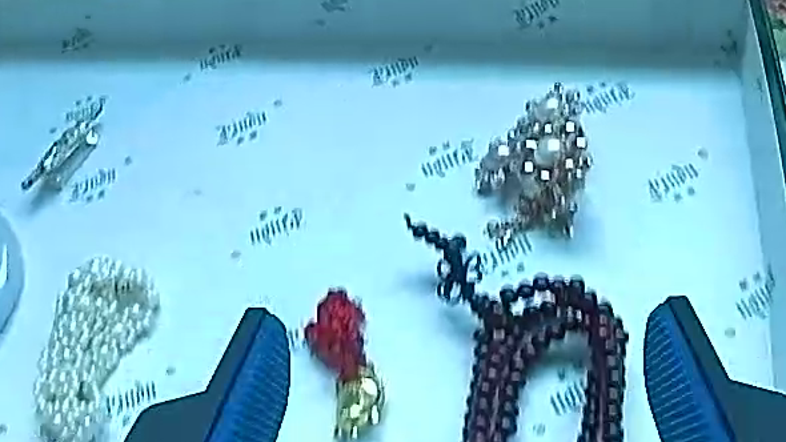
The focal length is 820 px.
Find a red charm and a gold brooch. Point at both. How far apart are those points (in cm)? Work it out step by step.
Red charm: at (343, 342), depth ≈ 21.3 cm
Gold brooch: at (537, 163), depth ≈ 24.1 cm
Offset across the image ≈ 7.2 cm
Depth offset = 24.1 − 21.3 = 2.8 cm
Distance = √(offset across the image² + depth offset²) = √(7.2² + 2.8²) = 7.7 cm
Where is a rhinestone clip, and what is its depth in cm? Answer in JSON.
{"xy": [64, 148], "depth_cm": 27.7}
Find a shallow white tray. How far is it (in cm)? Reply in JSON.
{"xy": [353, 3], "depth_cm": 30.2}
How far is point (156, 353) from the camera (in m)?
0.225
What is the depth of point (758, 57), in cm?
25.5
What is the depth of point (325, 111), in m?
0.289
